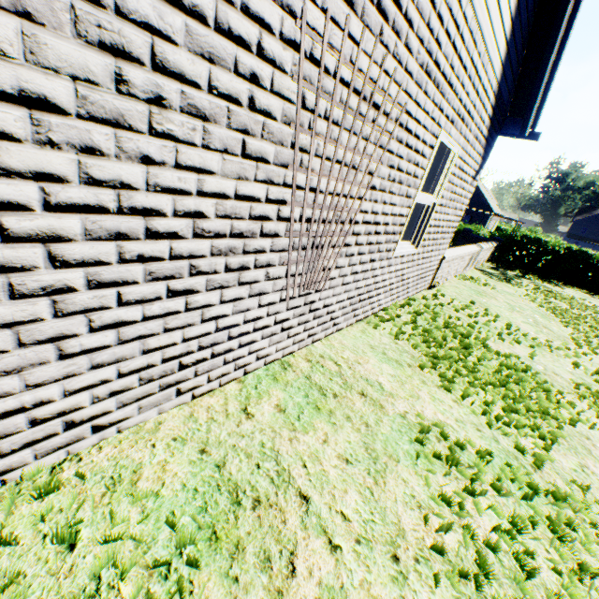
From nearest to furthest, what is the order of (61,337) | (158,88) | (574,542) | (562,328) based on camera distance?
(158,88), (61,337), (574,542), (562,328)

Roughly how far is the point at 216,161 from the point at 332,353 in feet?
7.86

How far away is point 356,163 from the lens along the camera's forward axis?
2.53m

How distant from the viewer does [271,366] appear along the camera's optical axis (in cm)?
288

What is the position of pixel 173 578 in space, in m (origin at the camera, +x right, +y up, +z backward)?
(-0.52, -1.15, -1.23)

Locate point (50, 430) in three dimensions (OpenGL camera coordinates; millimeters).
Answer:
(-1270, -665, -1525)

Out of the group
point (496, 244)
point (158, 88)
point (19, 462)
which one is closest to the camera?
point (158, 88)

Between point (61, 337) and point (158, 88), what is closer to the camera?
point (158, 88)

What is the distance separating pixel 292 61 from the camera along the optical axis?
1.65 meters

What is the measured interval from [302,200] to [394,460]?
6.59ft

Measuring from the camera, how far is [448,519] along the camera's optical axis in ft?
5.56

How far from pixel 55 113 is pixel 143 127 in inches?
11.8

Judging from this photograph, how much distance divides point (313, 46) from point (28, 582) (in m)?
2.80

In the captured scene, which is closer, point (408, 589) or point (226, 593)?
point (226, 593)

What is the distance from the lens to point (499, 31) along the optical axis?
3.57 m

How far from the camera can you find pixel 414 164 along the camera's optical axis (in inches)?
134

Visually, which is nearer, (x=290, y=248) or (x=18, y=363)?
(x=18, y=363)

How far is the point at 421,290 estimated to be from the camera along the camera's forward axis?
21.2 ft

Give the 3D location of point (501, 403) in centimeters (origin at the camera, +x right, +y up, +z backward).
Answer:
(225, -116, -334)

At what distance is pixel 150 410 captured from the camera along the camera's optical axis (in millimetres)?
1990

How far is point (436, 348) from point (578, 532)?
83.3 inches

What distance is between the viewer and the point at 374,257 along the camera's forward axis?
3.73 m

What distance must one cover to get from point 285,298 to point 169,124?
1543 millimetres
